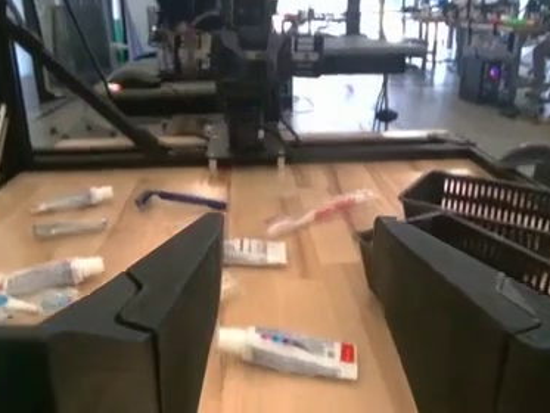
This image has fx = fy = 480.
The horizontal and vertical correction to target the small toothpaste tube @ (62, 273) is 19.6 cm to the left and 20.6 cm down.
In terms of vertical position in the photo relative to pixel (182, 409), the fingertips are further up.
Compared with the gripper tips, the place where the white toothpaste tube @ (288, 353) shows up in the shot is lower.
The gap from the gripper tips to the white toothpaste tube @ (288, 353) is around 26.0 cm.
